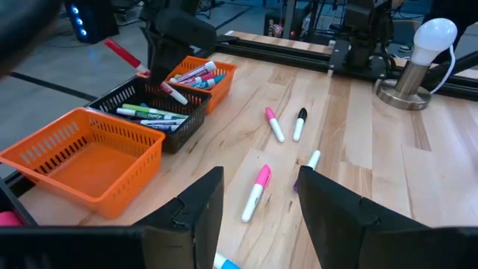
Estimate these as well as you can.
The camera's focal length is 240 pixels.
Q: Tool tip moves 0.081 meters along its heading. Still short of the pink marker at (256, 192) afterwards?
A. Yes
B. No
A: A.
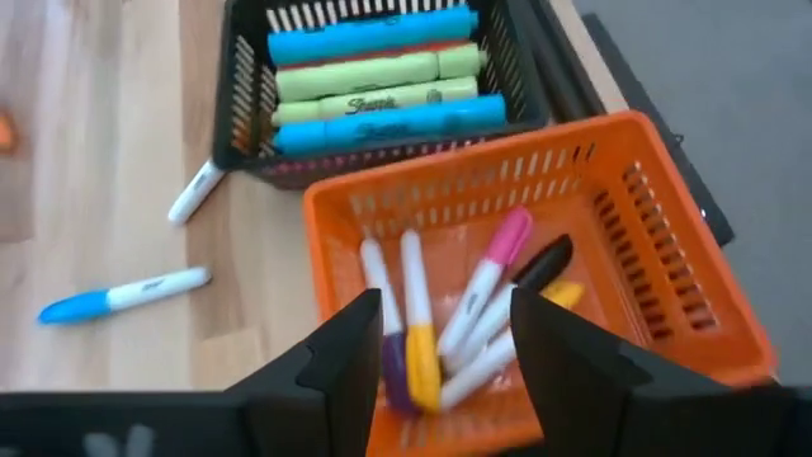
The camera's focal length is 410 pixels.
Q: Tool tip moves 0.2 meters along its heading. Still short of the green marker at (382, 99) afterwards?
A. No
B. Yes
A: A.
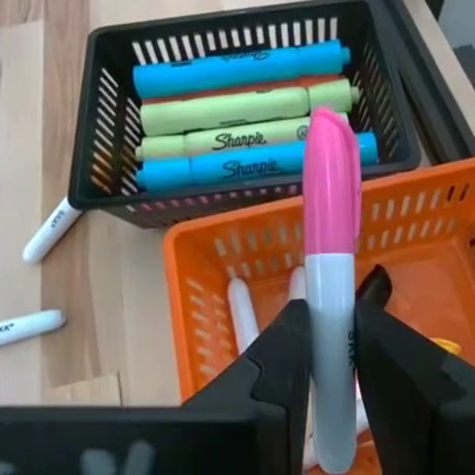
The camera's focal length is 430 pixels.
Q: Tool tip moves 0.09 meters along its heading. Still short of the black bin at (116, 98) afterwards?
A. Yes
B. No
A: A.
